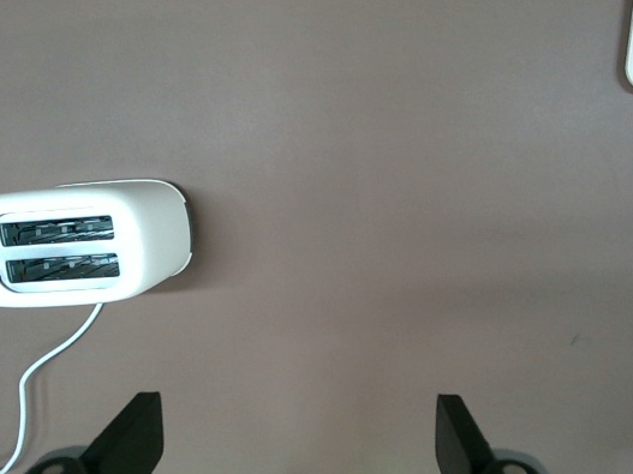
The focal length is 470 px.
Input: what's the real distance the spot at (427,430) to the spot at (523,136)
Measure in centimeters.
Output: 44.3
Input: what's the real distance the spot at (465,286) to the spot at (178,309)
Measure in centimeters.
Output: 41.3
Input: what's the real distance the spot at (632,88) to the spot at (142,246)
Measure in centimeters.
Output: 64.1
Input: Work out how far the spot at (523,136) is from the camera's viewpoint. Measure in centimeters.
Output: 61.3
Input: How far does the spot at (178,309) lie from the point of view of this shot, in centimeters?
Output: 67.9
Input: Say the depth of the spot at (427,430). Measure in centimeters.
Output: 68.4
